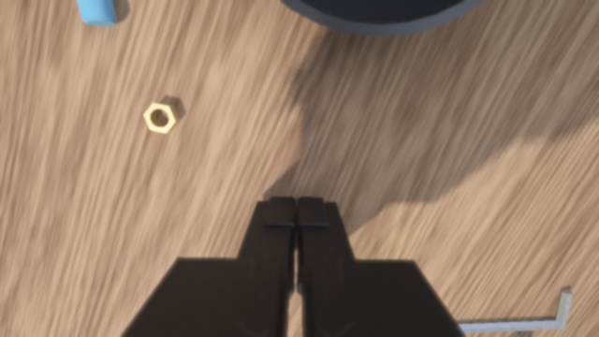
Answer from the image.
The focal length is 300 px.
- direct distance the spot at [491, 208]–the hex key at [526, 324]: 6.0 centimeters
- direct distance the nut at [153, 121]–the spot at [499, 34]: 13.0 centimeters
- foreground pick, the spot at [65, 86] vs the hex key at [526, 324]: The spot at [65, 86]
- depth to the nut at [153, 121]: 10.9 centimeters
